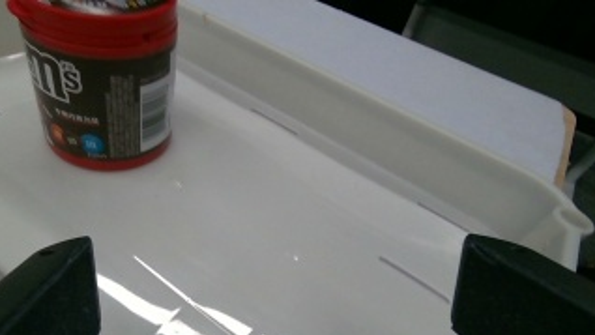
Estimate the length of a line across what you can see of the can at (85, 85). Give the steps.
True size ≈ 5.9 cm
Edges: (34, 85), (173, 85)
Size in pixels = 173 − 34 = 139 px
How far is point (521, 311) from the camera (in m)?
0.074
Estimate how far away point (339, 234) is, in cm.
20.1
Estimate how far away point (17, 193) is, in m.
0.182
